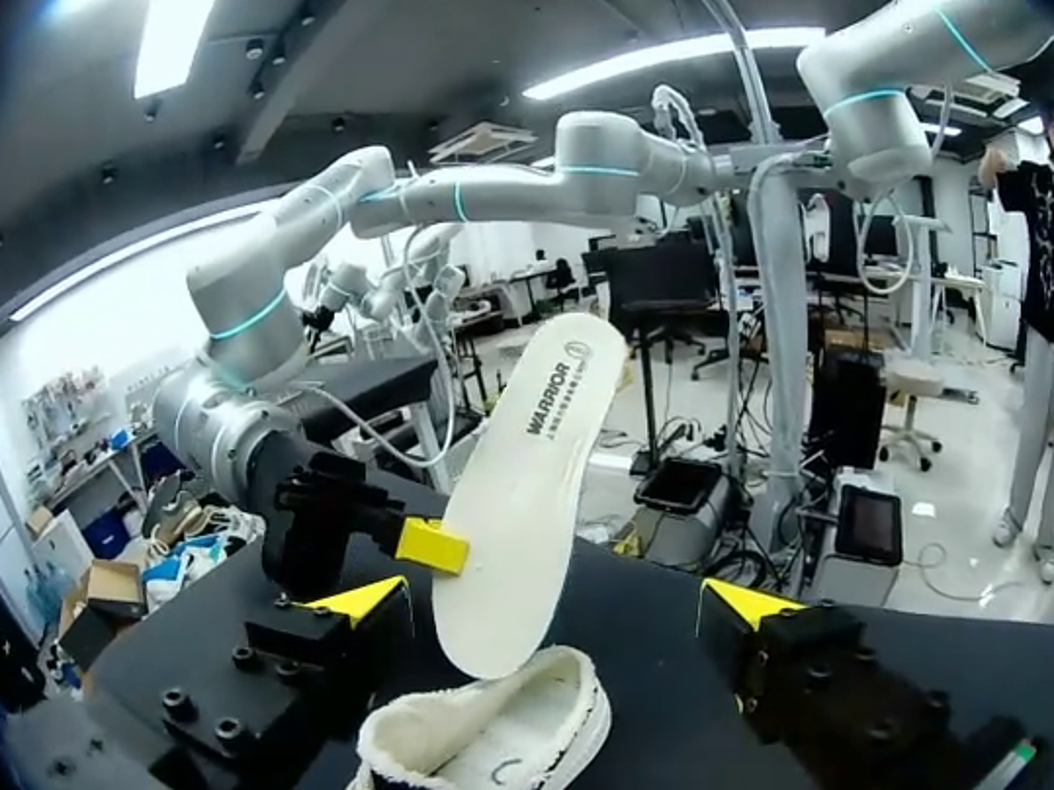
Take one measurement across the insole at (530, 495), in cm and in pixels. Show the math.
Physical span ≈ 7.3 cm
Edge pixels: (462, 477), (576, 508)
Span in the image = √((576 − 462)² + (508 − 477)²) = 118 px
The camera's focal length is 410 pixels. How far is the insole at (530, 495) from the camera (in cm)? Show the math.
Depth = focal length × physical span / span in the image = 410 × 7.3 / 118 = 25.4 cm
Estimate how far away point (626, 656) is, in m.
0.291
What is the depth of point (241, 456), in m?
0.253
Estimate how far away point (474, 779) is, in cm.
20.3
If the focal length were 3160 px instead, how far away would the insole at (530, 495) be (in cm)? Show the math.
Depth = focal length × physical span / span in the image = 3160 × 7.3 / 118 = 195.5 cm
